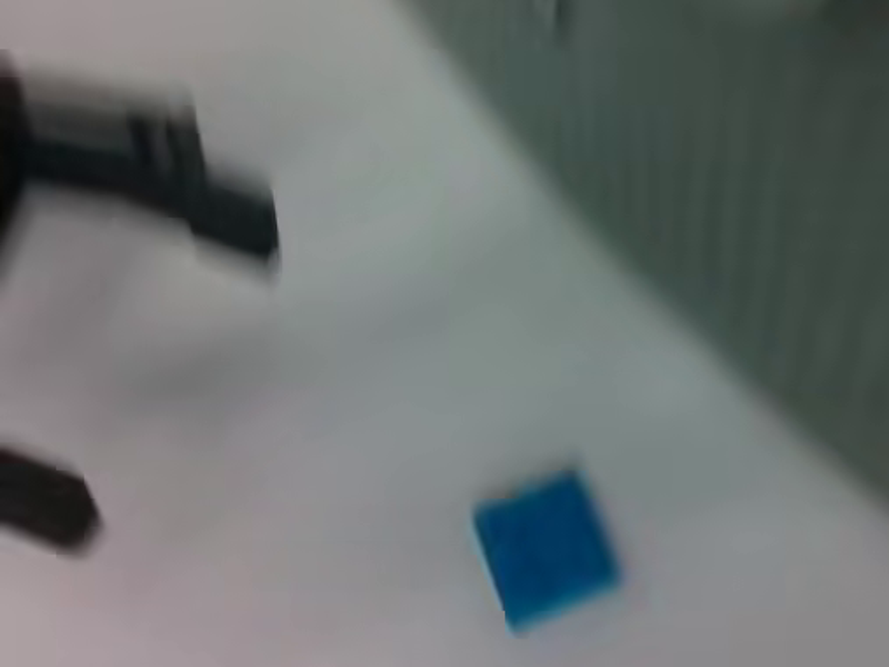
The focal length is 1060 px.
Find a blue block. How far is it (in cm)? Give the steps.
Position in the image: (544, 539)
Edges: (523, 490), (568, 608)
Size in pixels = sqrt((568 - 523)^2 + (608 - 490)^2) = 126 px
Actual size ≈ 3.2 cm
Distance from the camera = focal length * actual size / size in pixels = 1060 * 3.2 / 126 = 26.9 cm
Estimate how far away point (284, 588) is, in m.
0.283
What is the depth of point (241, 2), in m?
0.377
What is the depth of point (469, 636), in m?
0.271
